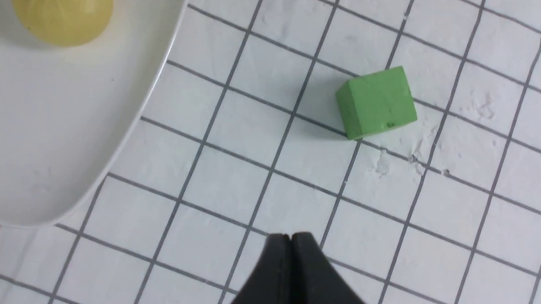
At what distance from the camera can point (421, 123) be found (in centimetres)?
28.2

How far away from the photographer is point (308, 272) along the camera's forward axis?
0.091m

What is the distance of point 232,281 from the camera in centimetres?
26.4

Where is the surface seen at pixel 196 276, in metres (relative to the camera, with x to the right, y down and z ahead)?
(-0.047, 0.080, 0.262)

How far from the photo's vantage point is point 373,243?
272 mm

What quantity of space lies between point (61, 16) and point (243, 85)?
0.112m

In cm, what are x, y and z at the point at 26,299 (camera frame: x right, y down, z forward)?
(-15.1, 9.1, 25.4)

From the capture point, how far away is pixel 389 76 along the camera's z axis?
9.68 inches

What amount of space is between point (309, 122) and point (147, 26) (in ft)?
0.404

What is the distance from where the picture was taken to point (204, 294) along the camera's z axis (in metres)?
0.262

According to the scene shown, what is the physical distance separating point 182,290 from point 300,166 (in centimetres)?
11.0

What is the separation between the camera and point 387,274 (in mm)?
271

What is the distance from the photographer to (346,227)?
272 millimetres

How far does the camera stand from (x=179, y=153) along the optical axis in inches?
10.57

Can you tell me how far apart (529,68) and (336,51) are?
0.455 feet

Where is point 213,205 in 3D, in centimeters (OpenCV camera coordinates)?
(-3.7, 3.5, 26.7)

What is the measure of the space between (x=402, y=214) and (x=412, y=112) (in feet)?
0.236

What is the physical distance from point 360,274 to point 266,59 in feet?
0.514
